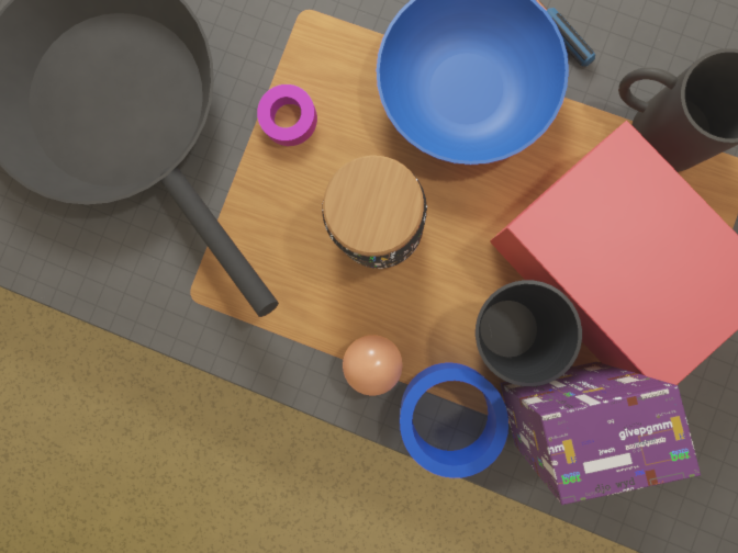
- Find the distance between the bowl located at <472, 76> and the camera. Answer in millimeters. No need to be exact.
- 530 mm
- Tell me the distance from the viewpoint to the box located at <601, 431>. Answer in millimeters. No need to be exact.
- 355 mm
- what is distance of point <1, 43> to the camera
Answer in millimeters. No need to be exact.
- 536 mm
